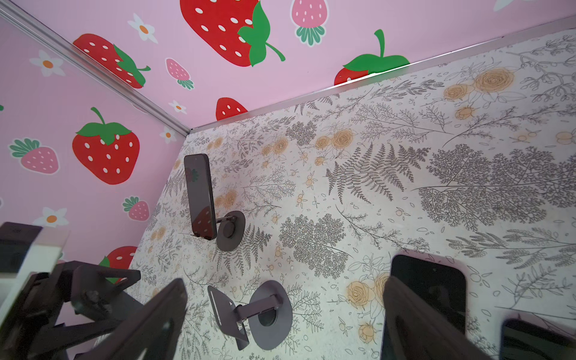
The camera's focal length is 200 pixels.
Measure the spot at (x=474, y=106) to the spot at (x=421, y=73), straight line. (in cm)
10.4
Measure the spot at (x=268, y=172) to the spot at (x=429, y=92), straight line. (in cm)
32.4
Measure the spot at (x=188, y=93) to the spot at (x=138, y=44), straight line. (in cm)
15.8
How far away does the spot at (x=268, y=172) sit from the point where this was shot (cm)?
45.8
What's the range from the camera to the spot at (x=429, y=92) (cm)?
32.6
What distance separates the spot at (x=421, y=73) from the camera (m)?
0.347
